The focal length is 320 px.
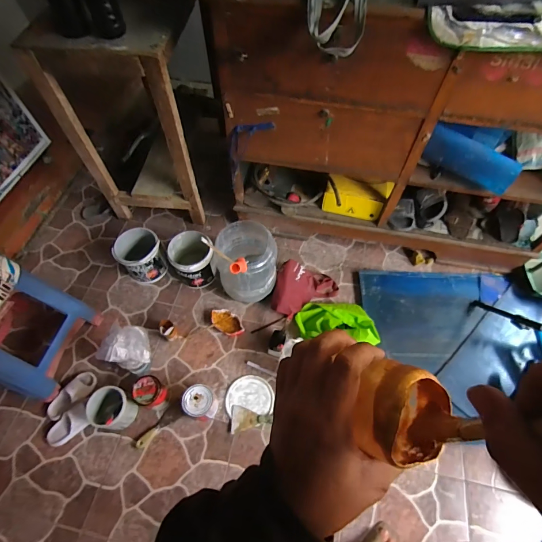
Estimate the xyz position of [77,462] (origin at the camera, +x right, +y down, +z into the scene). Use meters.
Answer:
(-0.697, 0.691, 1.158)

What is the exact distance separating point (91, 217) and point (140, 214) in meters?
0.30

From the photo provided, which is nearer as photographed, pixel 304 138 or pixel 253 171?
pixel 304 138

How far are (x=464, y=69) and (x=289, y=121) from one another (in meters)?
0.53

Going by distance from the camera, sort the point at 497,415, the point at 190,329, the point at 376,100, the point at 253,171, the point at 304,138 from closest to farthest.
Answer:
the point at 497,415 → the point at 376,100 → the point at 304,138 → the point at 190,329 → the point at 253,171

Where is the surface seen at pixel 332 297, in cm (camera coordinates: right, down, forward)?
(28.9, 12.5, 150.4)

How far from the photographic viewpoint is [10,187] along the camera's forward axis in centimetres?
166.7

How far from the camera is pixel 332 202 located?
1.49m

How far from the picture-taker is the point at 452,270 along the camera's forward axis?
1607mm

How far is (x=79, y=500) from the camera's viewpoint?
3.648 ft

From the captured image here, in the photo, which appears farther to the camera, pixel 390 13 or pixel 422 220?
pixel 422 220

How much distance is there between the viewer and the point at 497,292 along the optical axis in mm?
1534

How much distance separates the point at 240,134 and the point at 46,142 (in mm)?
1336

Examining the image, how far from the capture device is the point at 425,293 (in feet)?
4.75

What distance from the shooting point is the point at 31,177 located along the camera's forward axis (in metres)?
1.77

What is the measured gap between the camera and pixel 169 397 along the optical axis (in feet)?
4.13

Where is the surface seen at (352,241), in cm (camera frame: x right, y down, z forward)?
(42.8, -15.5, 167.8)

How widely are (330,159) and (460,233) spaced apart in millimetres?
710

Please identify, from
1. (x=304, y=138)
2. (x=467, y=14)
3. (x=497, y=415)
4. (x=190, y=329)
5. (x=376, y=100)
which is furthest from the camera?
(x=190, y=329)

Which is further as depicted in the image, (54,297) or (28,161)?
(28,161)

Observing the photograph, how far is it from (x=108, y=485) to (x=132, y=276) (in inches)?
32.94

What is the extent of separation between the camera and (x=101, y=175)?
1.47m

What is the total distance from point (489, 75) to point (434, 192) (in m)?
0.58
